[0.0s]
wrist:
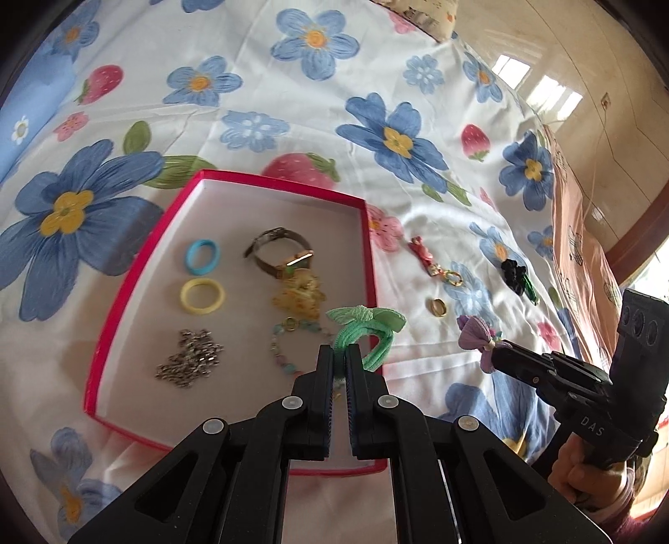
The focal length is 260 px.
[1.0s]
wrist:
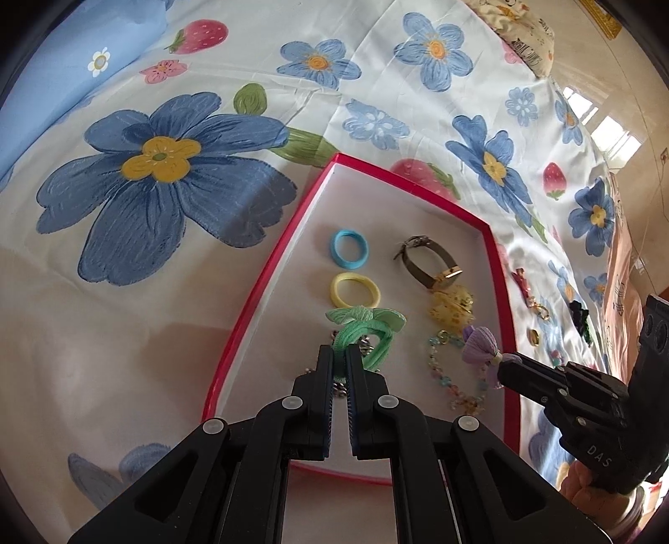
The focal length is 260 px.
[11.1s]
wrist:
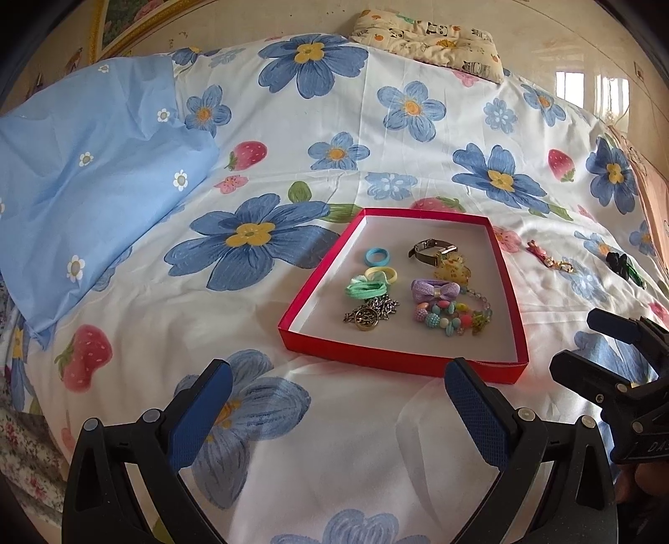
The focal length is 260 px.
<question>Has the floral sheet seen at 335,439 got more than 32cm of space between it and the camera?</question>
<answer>no</answer>
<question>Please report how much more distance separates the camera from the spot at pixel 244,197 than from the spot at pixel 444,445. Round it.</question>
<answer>approx. 37cm</answer>
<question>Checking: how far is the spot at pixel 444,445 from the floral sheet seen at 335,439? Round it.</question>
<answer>approx. 7cm</answer>
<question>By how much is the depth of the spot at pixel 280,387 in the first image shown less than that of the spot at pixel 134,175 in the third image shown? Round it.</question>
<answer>20cm</answer>
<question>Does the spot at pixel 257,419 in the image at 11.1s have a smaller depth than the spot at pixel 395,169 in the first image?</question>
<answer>yes</answer>
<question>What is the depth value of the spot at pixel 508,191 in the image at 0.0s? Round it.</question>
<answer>approx. 65cm</answer>
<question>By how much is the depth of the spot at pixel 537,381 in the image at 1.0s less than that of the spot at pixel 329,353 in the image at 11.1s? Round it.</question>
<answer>9cm</answer>
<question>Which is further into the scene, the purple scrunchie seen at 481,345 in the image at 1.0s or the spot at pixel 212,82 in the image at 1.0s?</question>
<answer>the spot at pixel 212,82 in the image at 1.0s</answer>
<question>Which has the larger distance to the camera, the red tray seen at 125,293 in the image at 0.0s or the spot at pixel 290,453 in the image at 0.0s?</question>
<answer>the red tray seen at 125,293 in the image at 0.0s</answer>
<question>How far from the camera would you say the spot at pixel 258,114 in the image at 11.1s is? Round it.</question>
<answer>approx. 54cm</answer>
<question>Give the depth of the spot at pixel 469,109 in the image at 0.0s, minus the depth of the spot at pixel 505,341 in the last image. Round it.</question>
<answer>31cm</answer>
